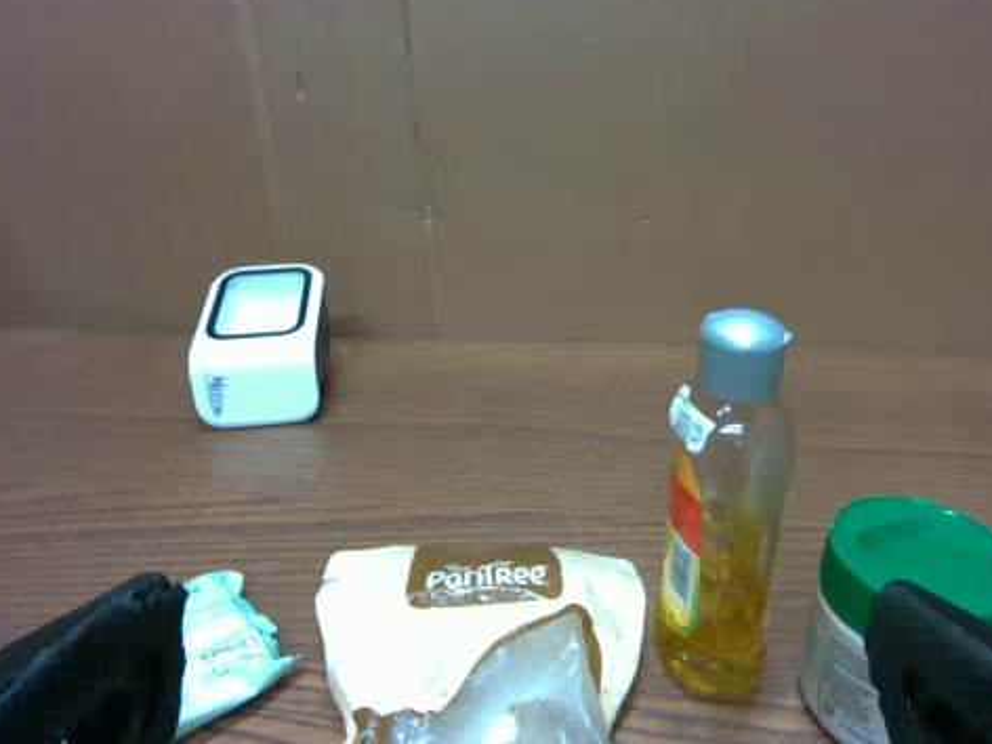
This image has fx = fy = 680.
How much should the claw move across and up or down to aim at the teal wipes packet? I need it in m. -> 0.133 m to the left / 0.167 m down
